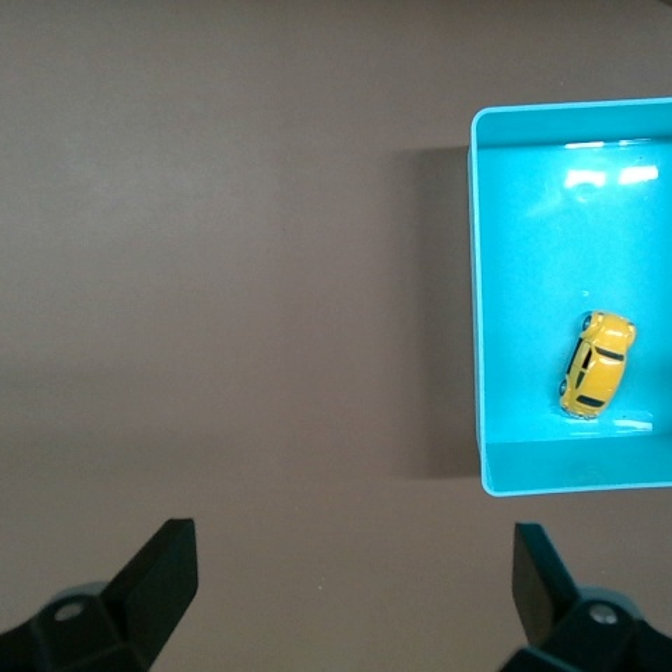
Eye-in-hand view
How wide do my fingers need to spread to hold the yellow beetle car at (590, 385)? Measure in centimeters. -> Roughly 4.9 cm.
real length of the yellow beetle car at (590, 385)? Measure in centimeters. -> Roughly 10.7 cm.
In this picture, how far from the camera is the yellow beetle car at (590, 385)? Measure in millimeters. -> Roughly 523 mm.
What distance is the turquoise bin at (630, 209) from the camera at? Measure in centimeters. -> Roughly 53.1 cm.
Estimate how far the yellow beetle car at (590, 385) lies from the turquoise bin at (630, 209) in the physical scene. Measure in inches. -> Roughly 7.0 in.
